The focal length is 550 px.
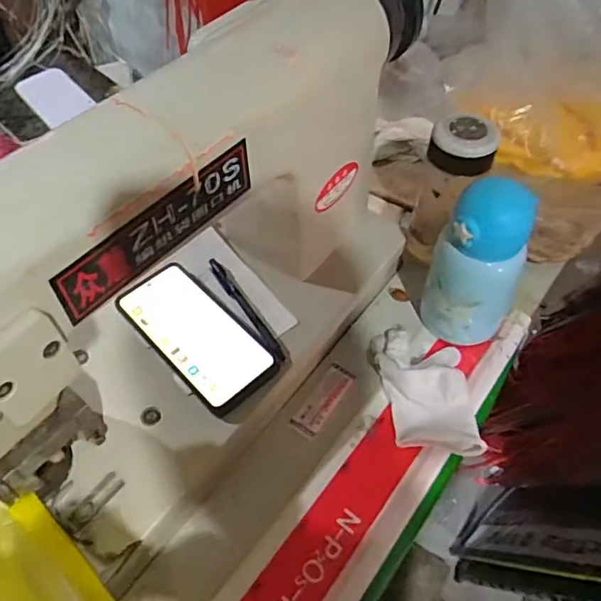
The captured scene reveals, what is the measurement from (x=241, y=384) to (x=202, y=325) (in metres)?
0.075

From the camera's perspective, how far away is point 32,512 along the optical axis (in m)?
0.421

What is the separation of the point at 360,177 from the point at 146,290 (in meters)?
0.245

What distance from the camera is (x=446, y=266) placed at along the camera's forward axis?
521 mm

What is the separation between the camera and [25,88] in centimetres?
142.8

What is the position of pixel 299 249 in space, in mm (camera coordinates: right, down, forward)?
(-1, -49, 534)

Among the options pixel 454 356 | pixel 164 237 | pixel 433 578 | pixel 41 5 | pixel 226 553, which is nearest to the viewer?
pixel 164 237

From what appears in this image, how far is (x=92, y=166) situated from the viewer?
309mm

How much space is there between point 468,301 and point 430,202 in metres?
0.124

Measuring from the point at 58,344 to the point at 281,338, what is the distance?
0.796 feet

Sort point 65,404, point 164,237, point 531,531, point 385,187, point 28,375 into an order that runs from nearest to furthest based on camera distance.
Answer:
1. point 28,375
2. point 164,237
3. point 65,404
4. point 385,187
5. point 531,531

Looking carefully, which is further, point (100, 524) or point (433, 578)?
point (433, 578)

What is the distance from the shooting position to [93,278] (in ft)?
1.081

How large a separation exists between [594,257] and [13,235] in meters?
1.126

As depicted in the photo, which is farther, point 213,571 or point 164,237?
point 213,571

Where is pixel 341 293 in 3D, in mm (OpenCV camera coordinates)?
(42, -8, 568)

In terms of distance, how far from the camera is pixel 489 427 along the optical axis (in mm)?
1309

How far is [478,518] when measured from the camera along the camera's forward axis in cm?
117.6

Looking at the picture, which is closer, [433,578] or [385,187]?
[385,187]

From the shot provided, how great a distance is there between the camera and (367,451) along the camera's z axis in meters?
0.517

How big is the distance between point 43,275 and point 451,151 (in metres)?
0.393

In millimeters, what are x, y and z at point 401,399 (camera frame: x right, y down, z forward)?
(97, 95, 535)

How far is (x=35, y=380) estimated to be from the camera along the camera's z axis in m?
0.317
